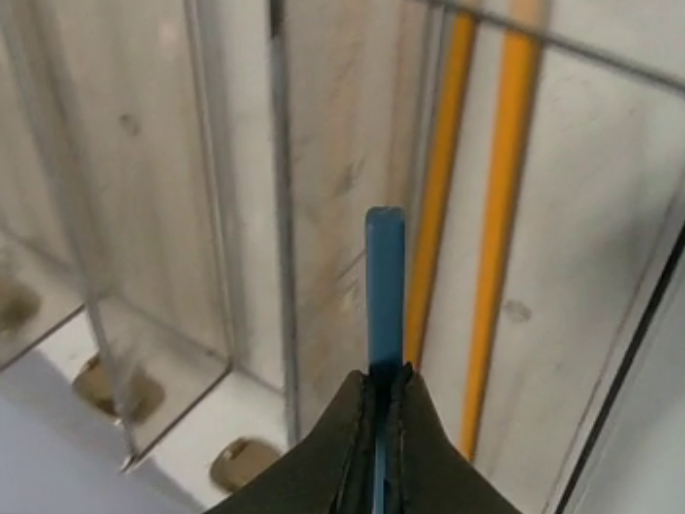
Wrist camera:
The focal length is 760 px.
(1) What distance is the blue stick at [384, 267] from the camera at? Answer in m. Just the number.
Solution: 0.130
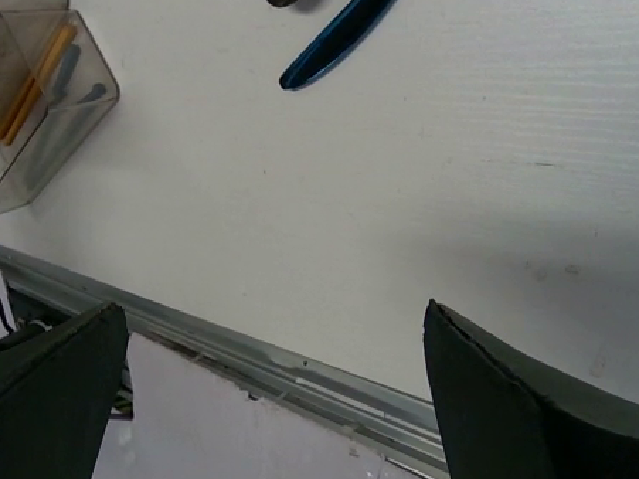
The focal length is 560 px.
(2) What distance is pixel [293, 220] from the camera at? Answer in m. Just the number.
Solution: 0.360
